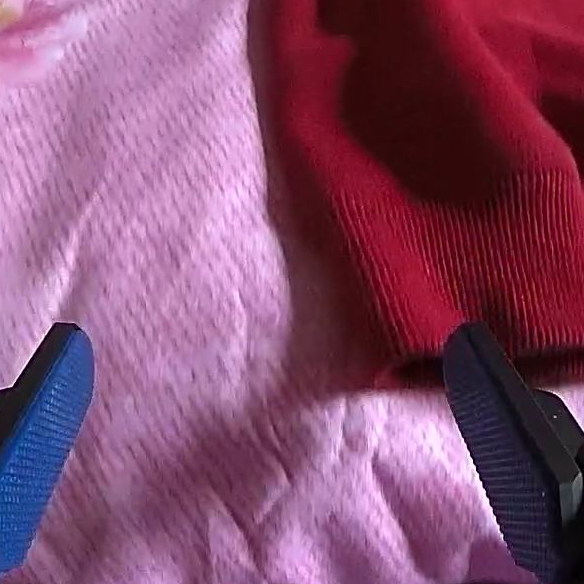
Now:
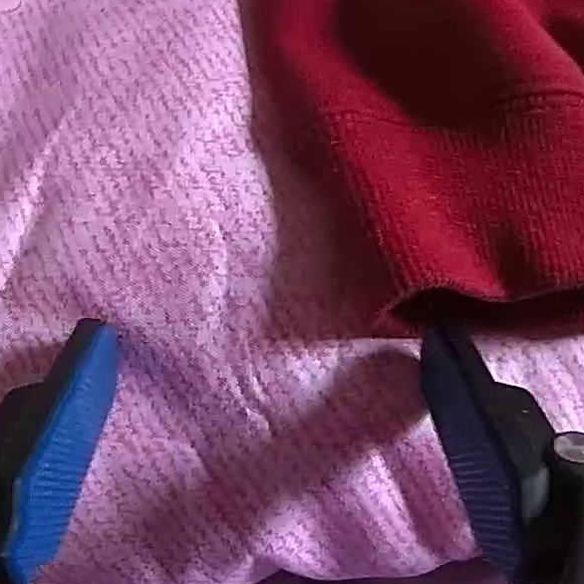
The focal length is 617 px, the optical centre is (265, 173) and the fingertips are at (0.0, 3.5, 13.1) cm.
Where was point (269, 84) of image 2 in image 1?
[282, 163]
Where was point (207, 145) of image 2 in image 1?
[228, 220]
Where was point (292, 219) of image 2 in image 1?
[304, 289]
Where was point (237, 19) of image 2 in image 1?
[252, 97]
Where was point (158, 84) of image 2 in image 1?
[182, 161]
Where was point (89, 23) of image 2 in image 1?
[114, 97]
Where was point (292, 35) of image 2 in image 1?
[302, 115]
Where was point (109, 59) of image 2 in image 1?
[134, 134]
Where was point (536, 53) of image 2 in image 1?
[525, 133]
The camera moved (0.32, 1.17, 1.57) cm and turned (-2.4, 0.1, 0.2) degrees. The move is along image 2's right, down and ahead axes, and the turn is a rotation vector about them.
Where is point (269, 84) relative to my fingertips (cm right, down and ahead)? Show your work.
In image 1: (282, 163)
Lens distortion: small
With the camera's turn undone = (282, 163) rotated by (2.4, -0.1, -0.2) degrees = (281, 137)
Shift in y = 137 - 84 = 53 px
Pixels from centre = 137 - 173 = -36 px
Depth = (focal length * move down - pixels from centre * move ahead) / shift = (617 * 1.17 - (-36) * 1.57) / 53 = (721.89 - (-56.52)) / 53 = 778.41 / 53 = 14.7 cm
Right of the camera = (x - centre x) * depth / focal length = (269 - 265) * 14.7 / 617 = 0.1 cm
Down from the camera = (y - centre y) * depth / focal length = (84 - 173) * 14.7 / 617 = -2.1 cm
From the fingertips = (right, down, depth) - fingertips = (0.1, -2.1, 14.7) - (0.0, 3.5, 13.1) = (0.1, -5.6, 1.6) cm
Is that point where the fingertips would close? no
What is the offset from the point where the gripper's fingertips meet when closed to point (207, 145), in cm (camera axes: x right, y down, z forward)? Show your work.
In image 1: (228, 220)
Lens distortion: small
With the camera's turn undone = (228, 220) rotated by (2.4, -0.1, -0.2) degrees = (227, 194)
Shift in y = 194 - 145 = 49 px
Pixels from centre = 194 - 173 = 21 px
Depth = (focal length * move down - pixels from centre * move ahead) / shift = (617 * 1.17 - 21 * 1.57) / 49 = (721.89 - 32.97) / 49 = 688.92 / 49 = 14.1 cm
Right of the camera = (x - centre x) * depth / focal length = (207 - 265) * 14.1 / 617 = -1.3 cm
Down from the camera = (y - centre y) * depth / focal length = (145 - 173) * 14.1 / 617 = -0.6 cm
From the fingertips = (right, down, depth) - fingertips = (-1.3, -0.6, 14.1) - (0.0, 3.5, 13.1) = (-1.3, -4.1, 1.0) cm
Is that point where the fingertips would close? no
